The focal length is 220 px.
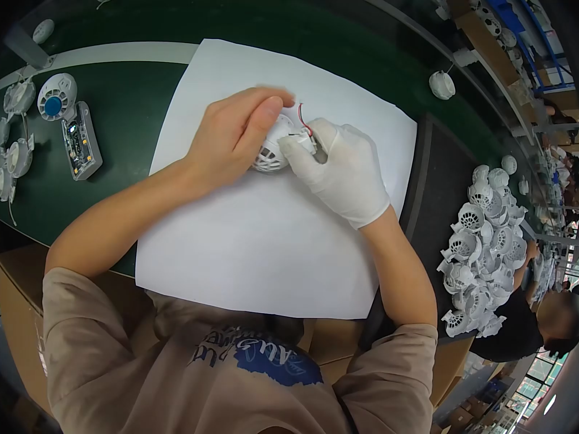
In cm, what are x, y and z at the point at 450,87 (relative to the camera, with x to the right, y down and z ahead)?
(34.2, -28.1, 32.4)

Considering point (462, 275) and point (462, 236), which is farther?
point (462, 236)

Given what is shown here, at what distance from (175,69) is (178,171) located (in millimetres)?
158

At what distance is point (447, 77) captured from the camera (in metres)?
0.31

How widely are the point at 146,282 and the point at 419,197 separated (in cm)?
41.9

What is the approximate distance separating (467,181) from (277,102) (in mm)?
445

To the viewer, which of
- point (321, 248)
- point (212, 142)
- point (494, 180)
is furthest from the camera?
point (494, 180)

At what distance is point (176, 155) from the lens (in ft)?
0.77

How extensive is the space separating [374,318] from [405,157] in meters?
0.27

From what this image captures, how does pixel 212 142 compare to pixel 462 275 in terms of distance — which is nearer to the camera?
pixel 212 142

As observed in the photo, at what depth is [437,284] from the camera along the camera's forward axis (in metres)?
0.36

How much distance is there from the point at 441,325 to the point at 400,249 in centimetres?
28.6

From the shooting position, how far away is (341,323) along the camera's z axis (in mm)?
377

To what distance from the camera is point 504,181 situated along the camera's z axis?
32.3 centimetres

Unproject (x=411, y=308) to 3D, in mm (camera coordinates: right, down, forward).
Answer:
(169, 127, 257)

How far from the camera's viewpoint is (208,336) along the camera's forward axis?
27.4cm

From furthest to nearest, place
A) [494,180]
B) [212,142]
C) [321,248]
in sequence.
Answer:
[494,180]
[321,248]
[212,142]

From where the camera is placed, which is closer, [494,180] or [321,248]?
[321,248]

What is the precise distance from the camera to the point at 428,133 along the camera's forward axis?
0.31 metres

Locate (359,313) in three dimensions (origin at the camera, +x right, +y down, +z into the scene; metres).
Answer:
(0.116, 0.160, 0.332)

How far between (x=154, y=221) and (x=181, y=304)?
267 millimetres

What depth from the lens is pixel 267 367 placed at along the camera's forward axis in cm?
21.7

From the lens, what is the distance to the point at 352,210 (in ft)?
0.77
